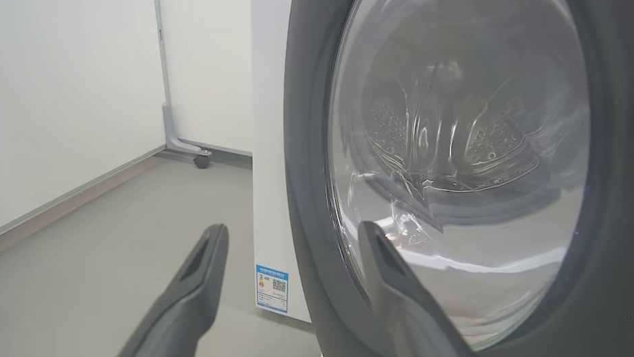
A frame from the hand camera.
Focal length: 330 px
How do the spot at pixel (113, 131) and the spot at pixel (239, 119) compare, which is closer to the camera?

the spot at pixel (113, 131)

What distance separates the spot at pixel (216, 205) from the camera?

35.6 inches

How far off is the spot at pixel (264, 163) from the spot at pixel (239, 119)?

22.2 inches

